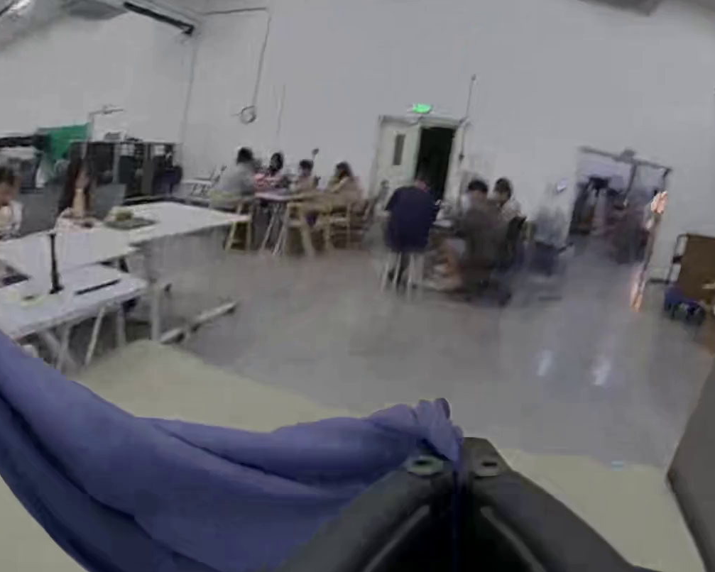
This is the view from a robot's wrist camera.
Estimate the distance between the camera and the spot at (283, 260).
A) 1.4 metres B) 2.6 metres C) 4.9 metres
C
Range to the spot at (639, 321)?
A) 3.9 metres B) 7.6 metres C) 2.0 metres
A
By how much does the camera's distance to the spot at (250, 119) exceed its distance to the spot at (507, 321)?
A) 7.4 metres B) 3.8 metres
B
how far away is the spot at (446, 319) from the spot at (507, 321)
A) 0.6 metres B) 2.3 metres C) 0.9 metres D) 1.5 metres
A
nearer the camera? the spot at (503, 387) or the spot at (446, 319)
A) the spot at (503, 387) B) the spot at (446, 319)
A
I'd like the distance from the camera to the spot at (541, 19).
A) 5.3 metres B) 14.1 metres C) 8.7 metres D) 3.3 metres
A
